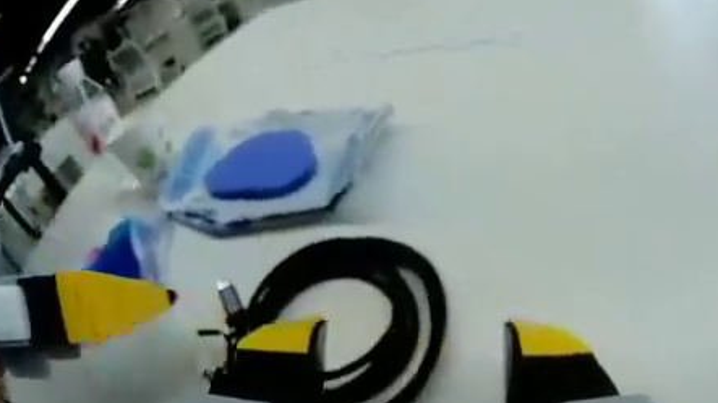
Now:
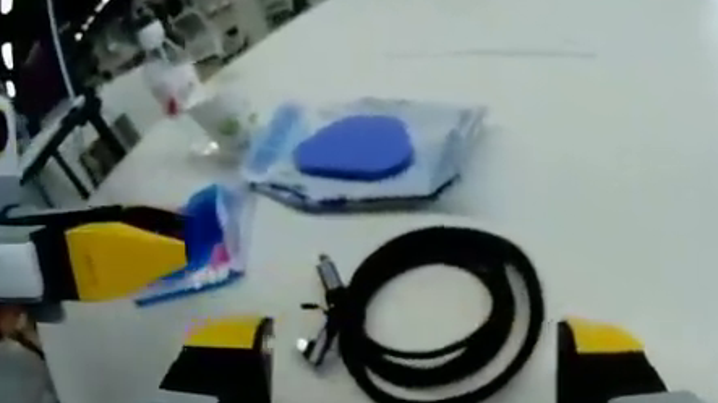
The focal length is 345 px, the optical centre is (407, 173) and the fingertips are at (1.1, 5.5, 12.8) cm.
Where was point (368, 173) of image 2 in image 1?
[272, 190]
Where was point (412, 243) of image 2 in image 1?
[309, 258]
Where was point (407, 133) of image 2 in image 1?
[311, 144]
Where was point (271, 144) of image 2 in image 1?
[186, 172]
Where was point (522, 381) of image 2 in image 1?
[434, 391]
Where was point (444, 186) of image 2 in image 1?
[340, 195]
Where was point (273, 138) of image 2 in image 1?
[187, 165]
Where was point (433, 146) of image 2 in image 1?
[334, 154]
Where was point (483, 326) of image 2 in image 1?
[384, 337]
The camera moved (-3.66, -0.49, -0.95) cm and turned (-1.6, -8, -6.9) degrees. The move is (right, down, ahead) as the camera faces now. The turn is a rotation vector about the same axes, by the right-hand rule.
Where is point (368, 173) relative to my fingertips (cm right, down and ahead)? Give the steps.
In image 1: (272, 190)
Lens distortion: too large to triangulate
Depth by eye ≈ 25.7 cm
Right of the camera = (x - centre x) * depth / focal length = (368 - 407) * 25.7 / 345 = -2.9 cm
Down from the camera = (y - centre y) * depth / focal length = (173 - 173) * 25.7 / 345 = 0.0 cm
From the fingertips = (right, down, depth) - fingertips = (-2.9, 0.0, 25.7) - (1.1, 5.5, 12.8) = (-4.0, -5.5, 12.9) cm
Between the fingers? no
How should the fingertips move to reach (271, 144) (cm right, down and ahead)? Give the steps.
In image 1: (186, 172)
Lens distortion: too large to triangulate
Depth by eye ≈ 31.4 cm
Right of the camera ≈ -13.2 cm
Down from the camera ≈ -2.7 cm
From the fingertips = (right, down, depth) - fingertips = (-13.2, -2.7, 31.4) - (1.1, 5.5, 12.8) = (-14.3, -8.2, 18.6) cm
Between the fingers? no
